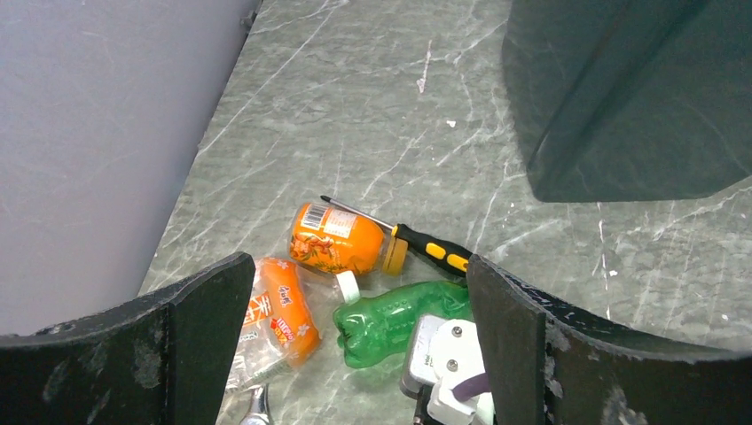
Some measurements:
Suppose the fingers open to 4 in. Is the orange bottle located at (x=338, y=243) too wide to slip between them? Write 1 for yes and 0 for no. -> 0
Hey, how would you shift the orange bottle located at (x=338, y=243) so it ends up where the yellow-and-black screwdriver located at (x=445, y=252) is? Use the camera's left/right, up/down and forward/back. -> 4.3 in to the right, 0.4 in down, 0.9 in forward.
